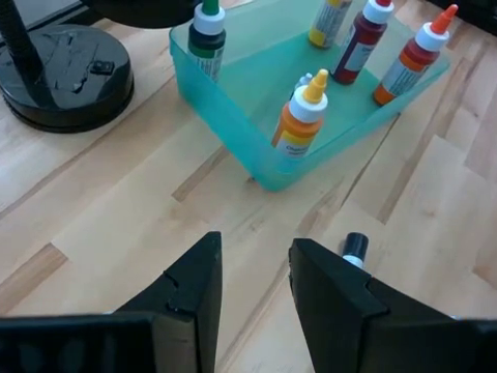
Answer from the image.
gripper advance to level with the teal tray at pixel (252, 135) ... 0.187 m
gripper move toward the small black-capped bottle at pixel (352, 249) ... 0.096 m right, 0.092 m down, 0.158 m forward
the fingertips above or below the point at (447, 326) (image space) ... above
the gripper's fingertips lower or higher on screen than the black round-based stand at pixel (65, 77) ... lower
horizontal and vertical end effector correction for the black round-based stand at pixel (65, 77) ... 0.168 m left, 0.048 m up
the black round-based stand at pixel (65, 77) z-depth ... 0.319 m
